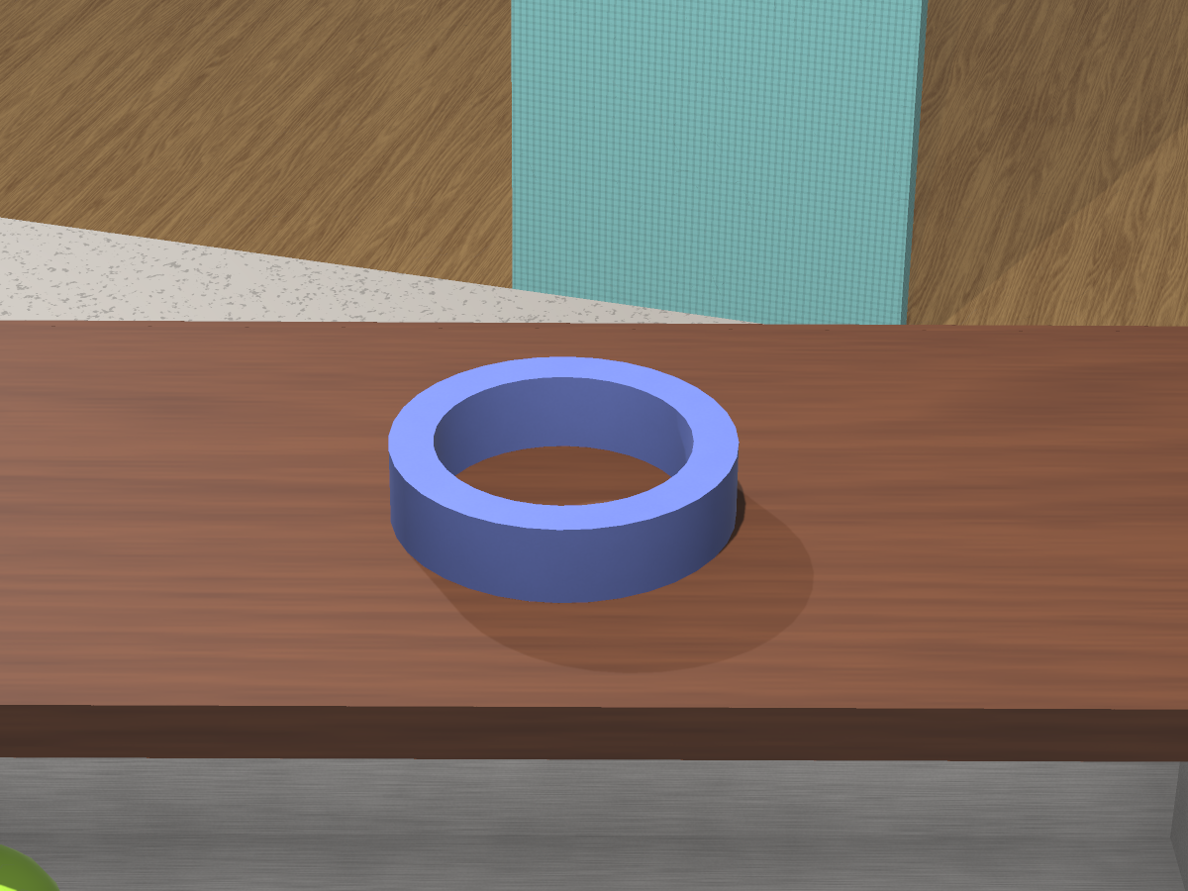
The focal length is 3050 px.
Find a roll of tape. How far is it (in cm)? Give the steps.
Pixel: (563, 537)
Edge pixels: (390, 479), (737, 479)
Span in the image = 737 - 390 = 347 px
Physical span ~ 9.9 cm
Distance = focal length * physical span / span in the image = 3050 * 9.9 / 347 = 87.0 cm
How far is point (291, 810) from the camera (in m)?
0.948
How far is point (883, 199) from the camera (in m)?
3.454
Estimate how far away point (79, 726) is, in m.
0.813
